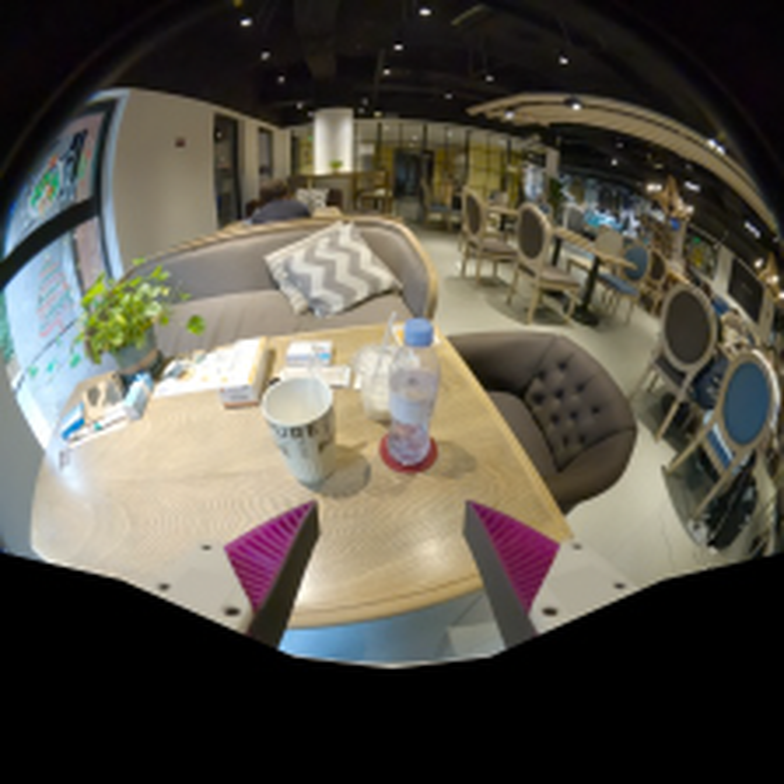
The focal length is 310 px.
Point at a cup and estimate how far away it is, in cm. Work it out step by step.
Location: (299, 411)
Endpoints: (299, 379), (299, 477)
Size in the image = 477 - 379 = 98 px
Physical size ≈ 13.3 cm
Depth = focal length * physical size / size in the image = 310 * 13.3 / 98 = 42.1 cm
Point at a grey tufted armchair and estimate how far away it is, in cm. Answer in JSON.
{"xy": [565, 411], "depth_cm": 79.6}
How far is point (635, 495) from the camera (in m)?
1.13
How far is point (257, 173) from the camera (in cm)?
360.4
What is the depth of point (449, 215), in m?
5.14
